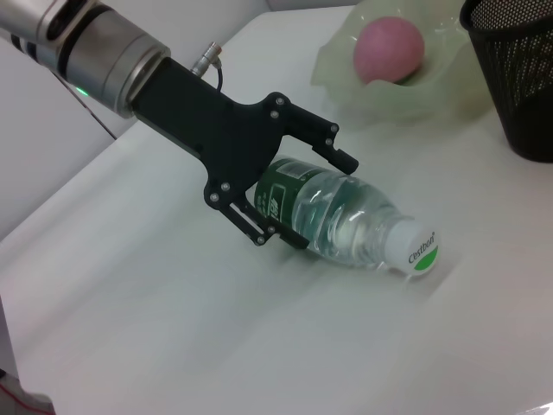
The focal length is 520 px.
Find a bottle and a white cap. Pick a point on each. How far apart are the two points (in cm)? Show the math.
Bottle: pixel (350, 222), depth ≈ 32.4 cm
White cap: pixel (411, 250), depth ≈ 30.3 cm
Offset in the image plane ≈ 3.6 cm
Depth offset = 32.4 − 30.3 = 2.1 cm
Distance = √(offset in the image plane² + depth offset²) = √(3.6² + 2.1²) = 4.2 cm
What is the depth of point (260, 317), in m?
0.387
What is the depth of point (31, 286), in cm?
63.1
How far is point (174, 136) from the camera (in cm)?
32.3
